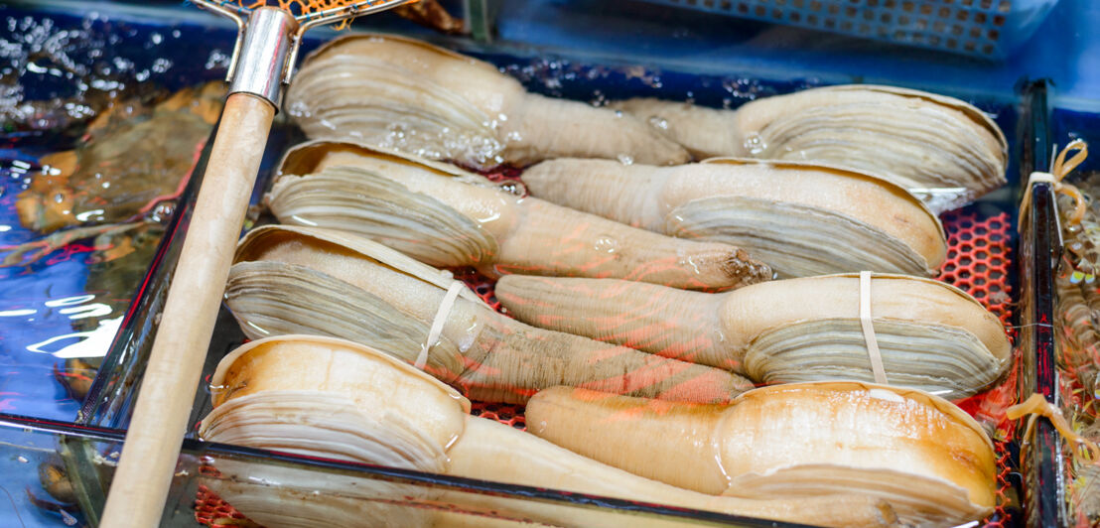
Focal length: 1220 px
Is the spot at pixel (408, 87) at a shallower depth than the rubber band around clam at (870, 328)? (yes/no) No.
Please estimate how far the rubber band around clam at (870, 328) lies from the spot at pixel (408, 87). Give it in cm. About 41 cm, straight-line.
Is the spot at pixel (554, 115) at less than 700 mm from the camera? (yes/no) No.
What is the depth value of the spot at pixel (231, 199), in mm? Roughly 723 mm from the viewpoint.
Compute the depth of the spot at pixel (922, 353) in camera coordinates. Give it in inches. 30 in from the camera.
